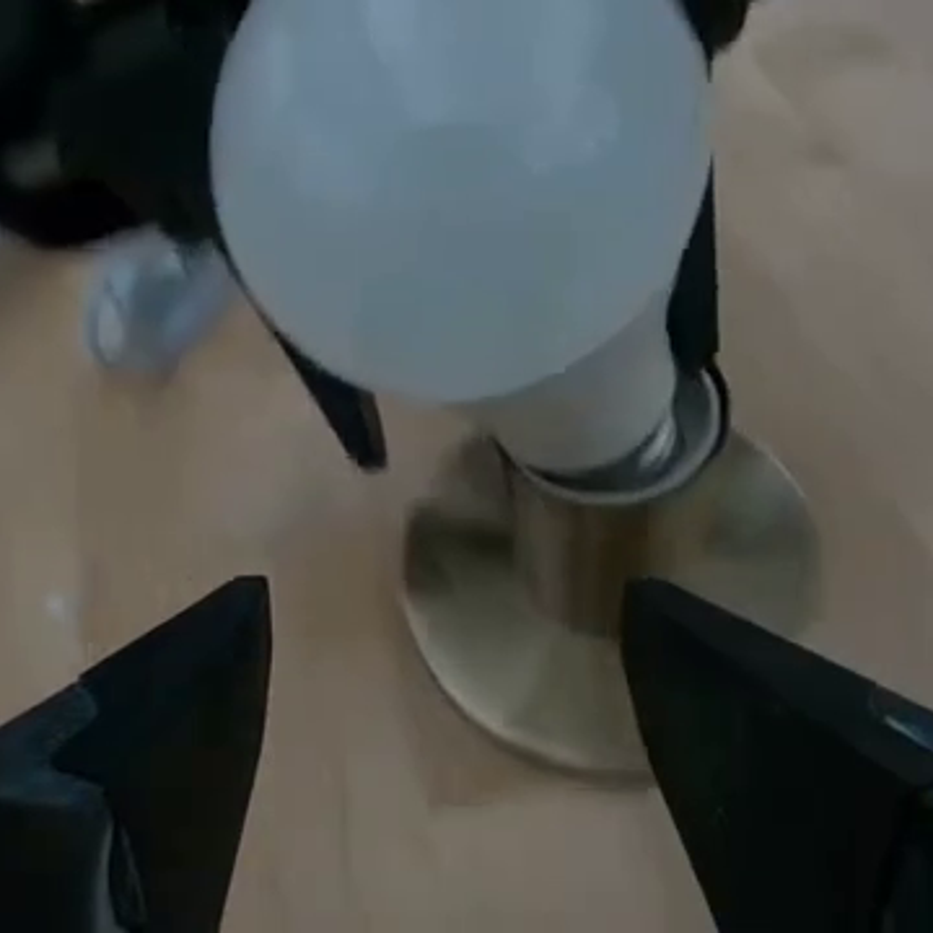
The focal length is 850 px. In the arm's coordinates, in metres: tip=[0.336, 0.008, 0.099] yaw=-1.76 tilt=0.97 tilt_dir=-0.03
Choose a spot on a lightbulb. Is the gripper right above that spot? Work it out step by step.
Lightbulb: pixel (465, 193)
Going straight down, the gripper lands at: (506, 793)
Offset right in the picture ≈ 0.009 m, ignoring height (the point only appears left of the landing spot because of the viewpoint)
Offset up in the picture ≈ 0.026 m
Picture right, in the arm's axes = (cos(yaw), sin(yaw)) = (cos(-1.76), sin(-1.76)) = (-0.188, -0.982)
Picture up, in the arm's axes = (-sin(yaw), cos(yaw)) = (0.982, -0.188)
Move = offset right · picture right + offset up · picture up = 0.009 · (-0.188, -0.982) + 0.026 · (0.982, -0.188) = (0.024, -0.014) m
Goal = tip + move = (0.336, 0.008) + (0.024, -0.014) = (0.360, -0.006) m
Distance to move = √(0.024² + (-0.014)²) = 0.028 m
Lined up (within 0.02 m)? 0.028 ≥ 0.02, so no
